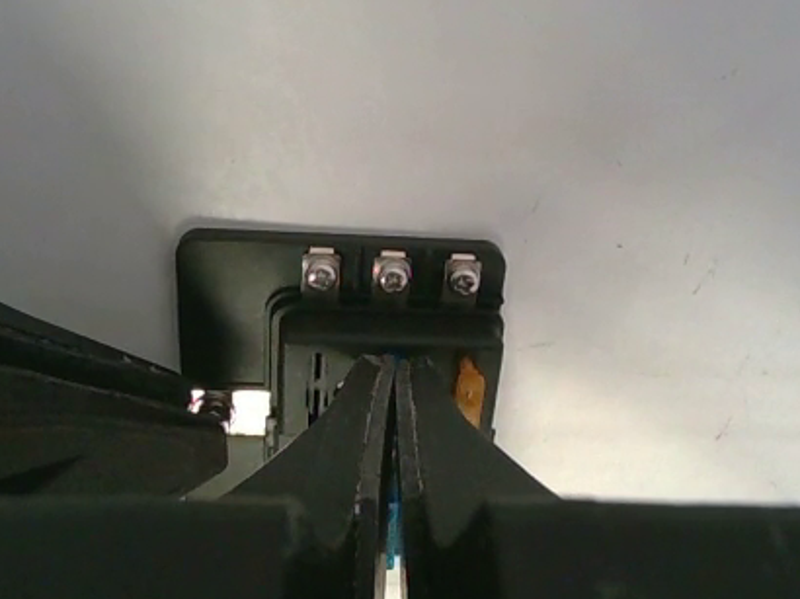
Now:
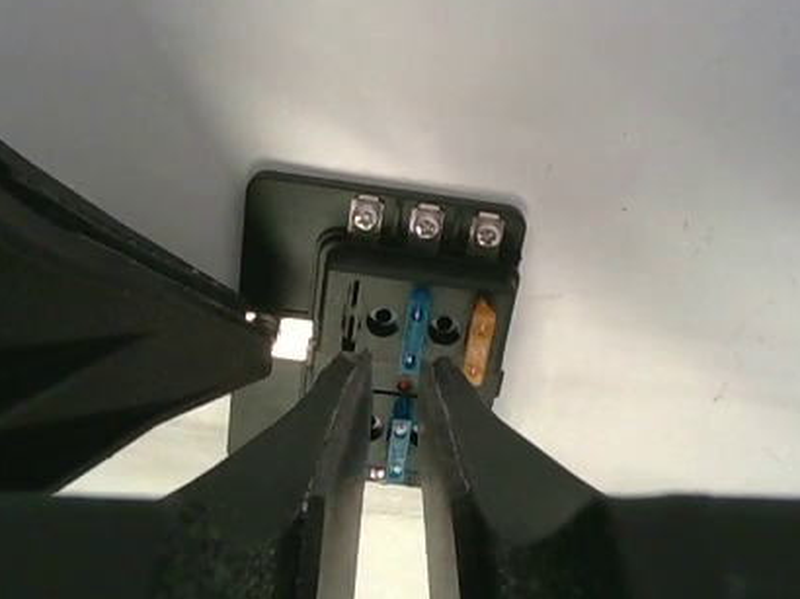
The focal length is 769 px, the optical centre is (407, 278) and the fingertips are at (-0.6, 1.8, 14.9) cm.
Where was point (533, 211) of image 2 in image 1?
[514, 250]
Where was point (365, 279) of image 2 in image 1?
[328, 350]
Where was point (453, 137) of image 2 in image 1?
[419, 174]
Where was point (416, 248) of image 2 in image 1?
[382, 304]
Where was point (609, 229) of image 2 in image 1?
[602, 267]
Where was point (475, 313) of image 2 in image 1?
[460, 378]
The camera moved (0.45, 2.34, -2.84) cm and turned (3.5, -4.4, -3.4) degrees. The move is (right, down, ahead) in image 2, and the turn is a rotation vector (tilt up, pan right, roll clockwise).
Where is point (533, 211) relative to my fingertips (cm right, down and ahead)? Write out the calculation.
Match in image 1: (514, 250)
Lens distortion: small
Corrected for the turn = (514, 250) rotated by (-3.5, 4.4, 3.4) degrees = (575, 305)
Disparity in y = 305 - 211 = 94 px
Pixels from centre = 305 - 278 = 27 px
Depth = (focal length · move down - pixels from centre · move ahead) / disparity = (769 · 2.34 - 27 · (-2.84)) / 94 = (1799.46 - (-76.68)) / 94 = 1876.14 / 94 = 20.0 cm
Right of the camera = (x - centre x) · depth / focal length = (533 - 407) · 20.0 / 769 = 3.3 cm
Down from the camera = (y - centre y) · depth / focal length = (211 - 278) · 20.0 / 769 = -1.7 cm
From the fingertips = (right, down, depth) - fingertips = (3.3, -1.7, 20.0) - (-0.6, 1.8, 14.9) = (3.9, -3.5, 5.1) cm
Between the fingers? no
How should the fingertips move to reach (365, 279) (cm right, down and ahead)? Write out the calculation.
Match in image 1: (328, 350)
Lens distortion: small
Corrected for the turn = (328, 350) rotated by (-3.5, 4.4, 3.4) degrees = (381, 394)
Disparity in y = 394 - 279 = 115 px
Pixels from centre = 394 - 278 = 116 px
Depth = (focal length · move down - pixels from centre · move ahead) / disparity = (769 · 2.34 - 116 · (-2.84)) / 115 = (1799.46 - (-329.44)) / 115 = 2128.9 / 115 = 18.5 cm
Right of the camera = (x - centre x) · depth / focal length = (365 - 407) · 18.5 / 769 = -1.0 cm
Down from the camera = (y - centre y) · depth / focal length = (279 - 278) · 18.5 / 769 = 0.0 cm
From the fingertips = (right, down, depth) - fingertips = (-1.0, 0.0, 18.5) - (-0.6, 1.8, 14.9) = (-0.4, -1.8, 3.6) cm
Between the fingers? no
